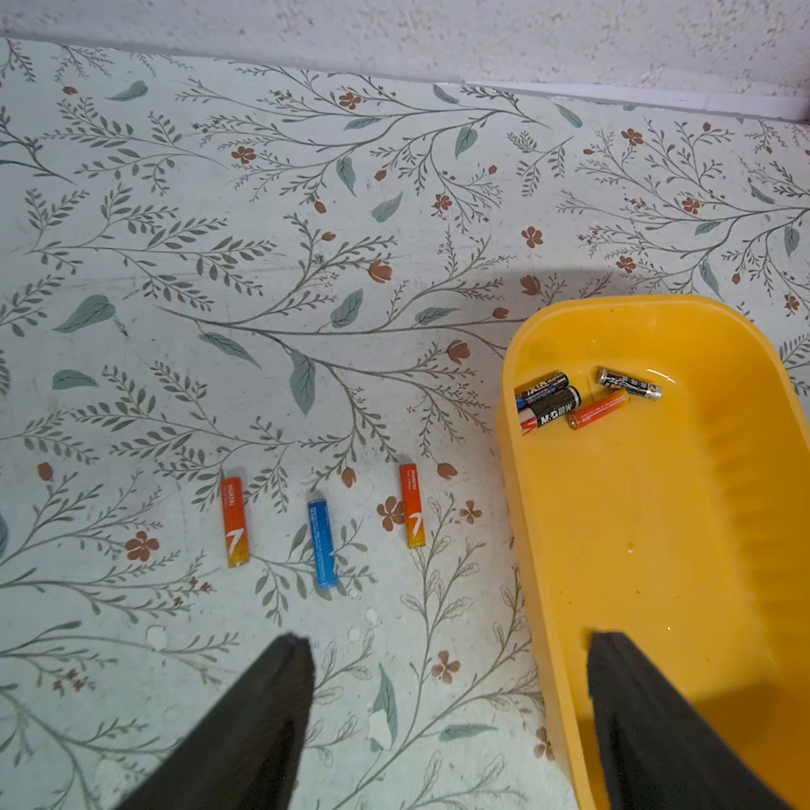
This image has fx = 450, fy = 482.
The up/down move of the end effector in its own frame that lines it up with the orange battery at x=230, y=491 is 5.8 centimeters down.
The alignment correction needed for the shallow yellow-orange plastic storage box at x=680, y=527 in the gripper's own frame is 13.1 centimeters right and 10.0 centimeters down.
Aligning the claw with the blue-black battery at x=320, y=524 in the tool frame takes 7.5 centimeters left and 7.3 centimeters down.
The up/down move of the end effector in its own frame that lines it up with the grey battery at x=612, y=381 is 3.3 centimeters down.
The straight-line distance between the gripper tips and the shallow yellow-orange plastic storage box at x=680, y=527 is 22.2 centimeters.
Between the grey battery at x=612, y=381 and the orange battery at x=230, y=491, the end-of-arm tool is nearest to the orange battery.
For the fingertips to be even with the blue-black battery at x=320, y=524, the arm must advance 12.3 centimeters.
